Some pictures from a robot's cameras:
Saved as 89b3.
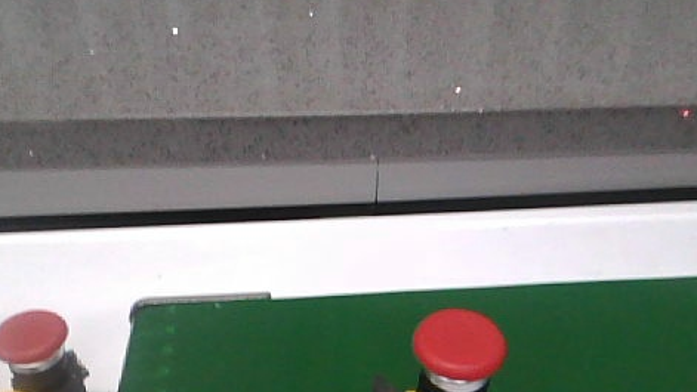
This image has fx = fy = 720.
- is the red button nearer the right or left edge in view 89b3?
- Right
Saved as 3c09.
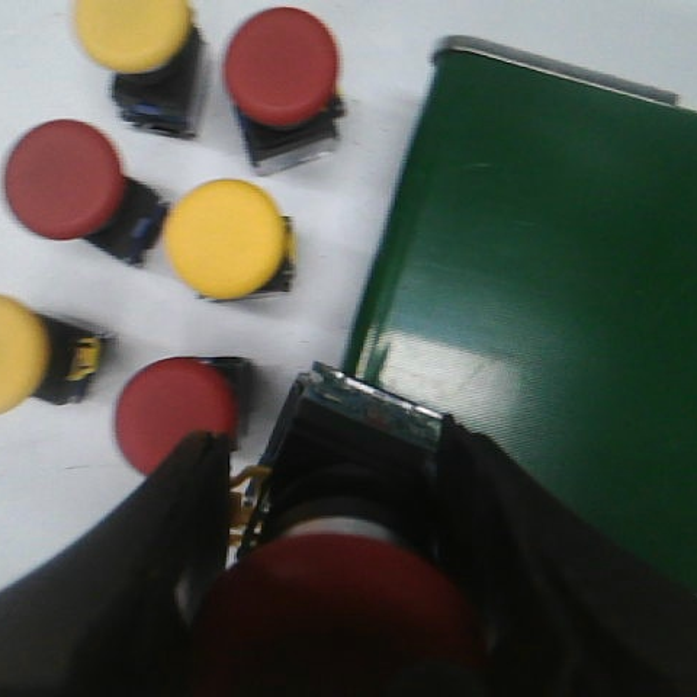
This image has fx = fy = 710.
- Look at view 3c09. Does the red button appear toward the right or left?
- Left
